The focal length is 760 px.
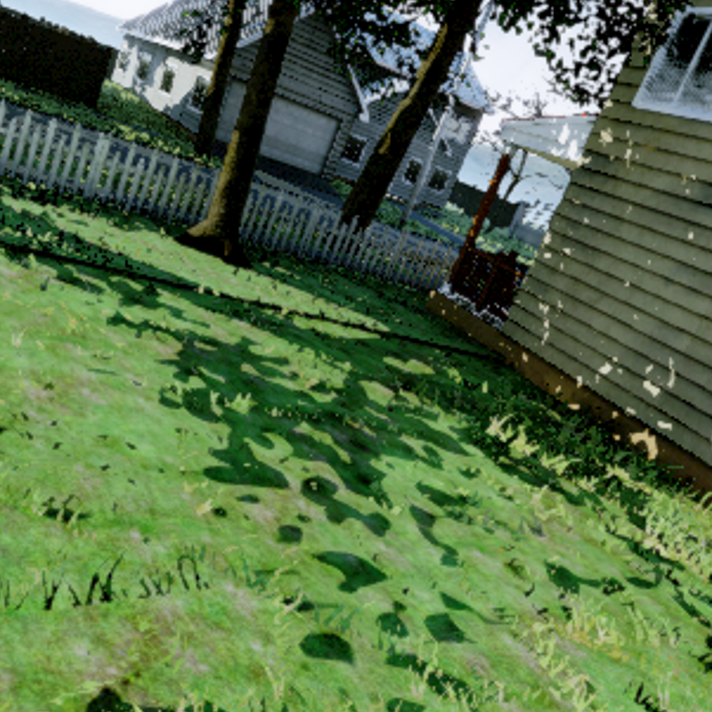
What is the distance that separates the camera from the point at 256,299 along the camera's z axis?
31.7 feet

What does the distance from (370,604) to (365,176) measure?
557 inches

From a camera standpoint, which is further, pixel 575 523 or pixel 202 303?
pixel 202 303

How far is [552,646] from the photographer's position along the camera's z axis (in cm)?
453

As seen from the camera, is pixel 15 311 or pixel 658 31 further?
pixel 658 31

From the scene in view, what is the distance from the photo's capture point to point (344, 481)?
18.9 ft

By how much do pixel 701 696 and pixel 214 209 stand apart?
880 centimetres

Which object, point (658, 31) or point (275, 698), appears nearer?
point (275, 698)

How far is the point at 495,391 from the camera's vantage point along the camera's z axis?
32.5ft

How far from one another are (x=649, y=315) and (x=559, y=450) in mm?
2573

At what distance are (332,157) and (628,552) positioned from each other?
26.5m

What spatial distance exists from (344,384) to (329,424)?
49.1 inches

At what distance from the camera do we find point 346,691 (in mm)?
3637

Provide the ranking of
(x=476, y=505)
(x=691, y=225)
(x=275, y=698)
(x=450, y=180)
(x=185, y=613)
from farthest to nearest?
(x=450, y=180), (x=691, y=225), (x=476, y=505), (x=185, y=613), (x=275, y=698)

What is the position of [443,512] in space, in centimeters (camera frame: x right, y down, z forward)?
(65, 120, 595)

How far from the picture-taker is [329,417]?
22.6 ft

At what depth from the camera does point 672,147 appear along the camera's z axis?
400 inches

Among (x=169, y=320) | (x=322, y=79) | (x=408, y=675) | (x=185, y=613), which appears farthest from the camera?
(x=322, y=79)

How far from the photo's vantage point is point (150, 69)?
35644 millimetres

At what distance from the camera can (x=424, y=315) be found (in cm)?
1300

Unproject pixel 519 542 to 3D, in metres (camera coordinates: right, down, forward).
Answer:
(1.23, 1.43, 5.97)

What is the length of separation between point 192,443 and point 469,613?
217 cm

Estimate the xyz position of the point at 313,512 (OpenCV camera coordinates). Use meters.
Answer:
(-0.31, 1.04, 5.13)
